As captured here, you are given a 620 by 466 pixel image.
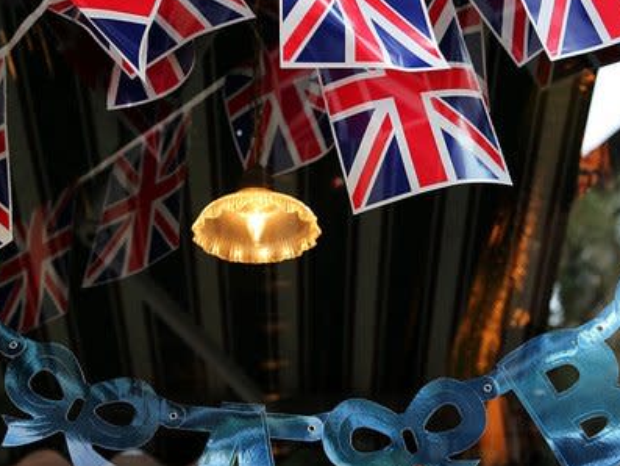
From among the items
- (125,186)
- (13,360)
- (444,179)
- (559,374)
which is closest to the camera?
(13,360)

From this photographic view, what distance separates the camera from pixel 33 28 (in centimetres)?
330

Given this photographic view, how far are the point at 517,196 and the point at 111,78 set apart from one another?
6.80ft

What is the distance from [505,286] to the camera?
16.9ft

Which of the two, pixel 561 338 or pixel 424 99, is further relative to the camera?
pixel 424 99

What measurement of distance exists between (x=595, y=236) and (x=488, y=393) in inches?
117

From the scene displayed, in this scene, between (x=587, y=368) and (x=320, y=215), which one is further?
(x=320, y=215)

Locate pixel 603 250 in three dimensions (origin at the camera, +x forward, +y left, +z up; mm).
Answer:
(4680, -1328, -80)

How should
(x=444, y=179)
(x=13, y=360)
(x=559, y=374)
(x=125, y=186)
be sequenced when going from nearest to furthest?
(x=13, y=360), (x=444, y=179), (x=125, y=186), (x=559, y=374)

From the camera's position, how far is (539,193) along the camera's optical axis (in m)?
4.47

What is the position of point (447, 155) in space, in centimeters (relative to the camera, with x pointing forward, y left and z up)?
(237, -32, 18)

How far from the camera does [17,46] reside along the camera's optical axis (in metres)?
3.30

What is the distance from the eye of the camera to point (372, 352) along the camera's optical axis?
18.7 ft

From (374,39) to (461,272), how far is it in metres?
3.24

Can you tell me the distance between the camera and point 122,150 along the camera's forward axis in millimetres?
4074

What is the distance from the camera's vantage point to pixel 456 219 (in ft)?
15.7

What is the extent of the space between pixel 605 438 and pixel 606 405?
0.06m

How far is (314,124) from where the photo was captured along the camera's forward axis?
10.9 feet

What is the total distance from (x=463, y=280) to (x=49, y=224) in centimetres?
209

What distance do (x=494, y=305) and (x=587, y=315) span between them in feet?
1.50

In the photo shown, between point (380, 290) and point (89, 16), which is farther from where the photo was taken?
point (380, 290)

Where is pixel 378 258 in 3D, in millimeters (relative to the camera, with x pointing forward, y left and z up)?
(5051, -336, -125)

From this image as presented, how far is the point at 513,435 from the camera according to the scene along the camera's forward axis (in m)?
5.74
